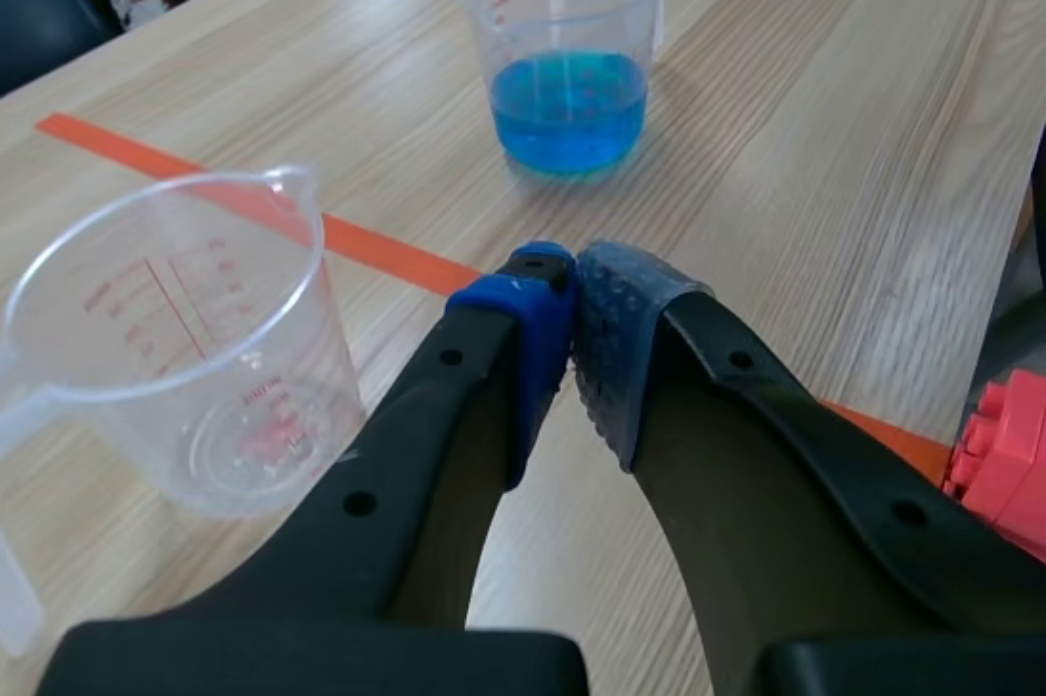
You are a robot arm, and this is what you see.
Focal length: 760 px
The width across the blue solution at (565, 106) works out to 72 millimetres.
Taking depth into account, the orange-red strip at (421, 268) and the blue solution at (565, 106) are 98 millimetres apart.
